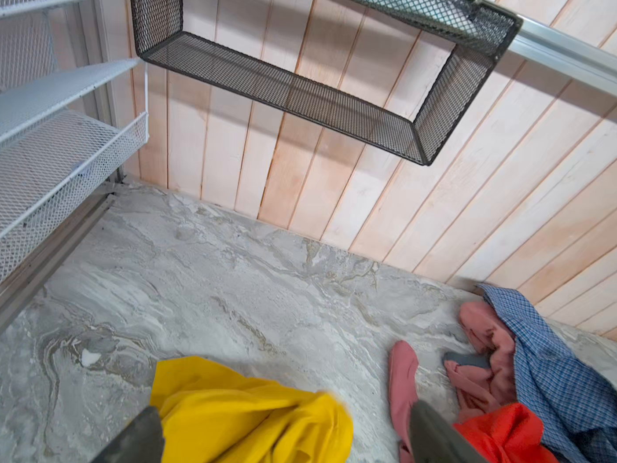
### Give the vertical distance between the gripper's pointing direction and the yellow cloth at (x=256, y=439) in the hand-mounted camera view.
Down: 19.3 cm.

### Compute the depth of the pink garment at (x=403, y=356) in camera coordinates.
Around 44.2 cm.

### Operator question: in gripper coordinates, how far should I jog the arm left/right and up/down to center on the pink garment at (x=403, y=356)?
Right: 18.1 cm, down: 24.4 cm.

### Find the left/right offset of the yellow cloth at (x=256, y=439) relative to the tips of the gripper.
Left: 2.6 cm.

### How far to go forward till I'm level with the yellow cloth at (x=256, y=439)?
Around 11.8 cm.

